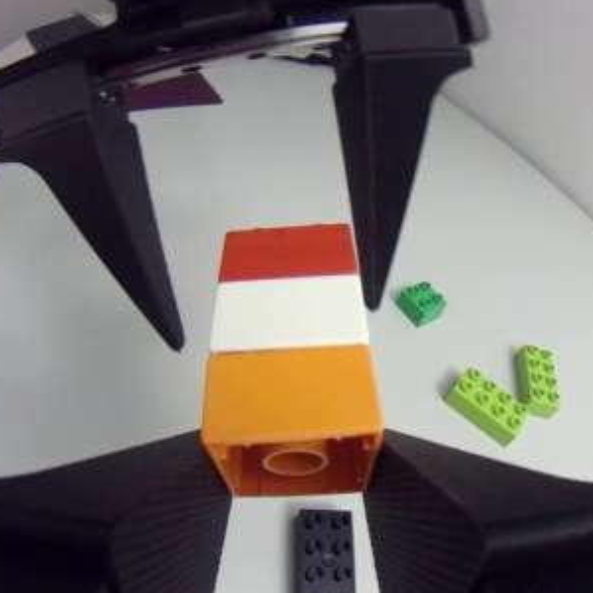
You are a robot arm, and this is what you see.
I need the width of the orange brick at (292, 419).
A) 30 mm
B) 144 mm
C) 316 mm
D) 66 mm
A
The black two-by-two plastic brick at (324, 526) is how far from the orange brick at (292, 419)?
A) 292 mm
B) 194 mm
B
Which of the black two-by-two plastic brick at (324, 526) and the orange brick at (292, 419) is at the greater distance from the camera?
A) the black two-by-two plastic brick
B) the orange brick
A
